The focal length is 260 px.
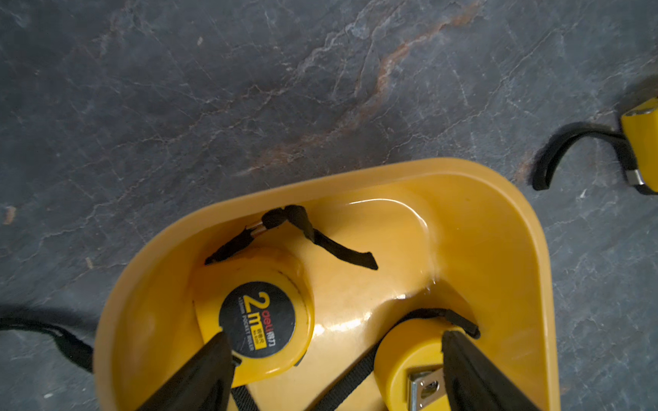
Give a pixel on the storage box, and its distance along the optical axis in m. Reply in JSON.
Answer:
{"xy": [498, 228], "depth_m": 0.109}

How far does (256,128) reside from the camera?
137 mm

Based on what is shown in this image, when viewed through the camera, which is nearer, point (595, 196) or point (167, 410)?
point (167, 410)

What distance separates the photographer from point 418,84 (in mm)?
148

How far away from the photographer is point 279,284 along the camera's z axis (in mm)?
110

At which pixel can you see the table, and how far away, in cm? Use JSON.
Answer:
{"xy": [241, 81], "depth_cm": 13.3}

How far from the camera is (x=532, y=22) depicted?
0.15 metres

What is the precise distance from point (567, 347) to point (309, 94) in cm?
25.0

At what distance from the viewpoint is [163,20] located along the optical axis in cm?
12.5

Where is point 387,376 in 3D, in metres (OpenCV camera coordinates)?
(0.032, 0.087, 0.138)

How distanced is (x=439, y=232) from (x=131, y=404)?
15.4 cm

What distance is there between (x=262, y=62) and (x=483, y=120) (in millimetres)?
134

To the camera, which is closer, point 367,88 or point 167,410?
point 167,410

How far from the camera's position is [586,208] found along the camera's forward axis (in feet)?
0.58

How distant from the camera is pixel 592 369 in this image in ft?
0.64

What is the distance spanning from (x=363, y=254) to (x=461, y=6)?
148 millimetres

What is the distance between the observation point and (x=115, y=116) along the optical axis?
126 millimetres

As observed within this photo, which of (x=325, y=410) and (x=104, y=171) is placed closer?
(x=104, y=171)

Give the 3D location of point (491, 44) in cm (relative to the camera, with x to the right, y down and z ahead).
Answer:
(9.9, -9.1, 15.2)
